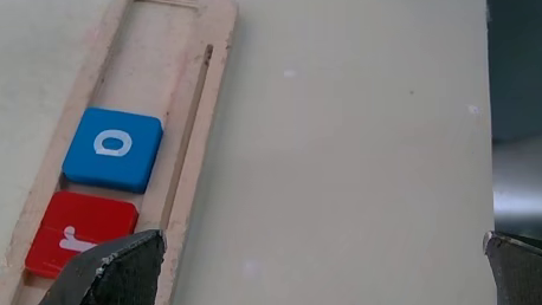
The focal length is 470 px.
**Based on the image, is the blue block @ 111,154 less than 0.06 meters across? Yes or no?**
yes

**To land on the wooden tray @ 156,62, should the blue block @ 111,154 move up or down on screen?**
up

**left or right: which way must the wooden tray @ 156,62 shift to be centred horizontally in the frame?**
right

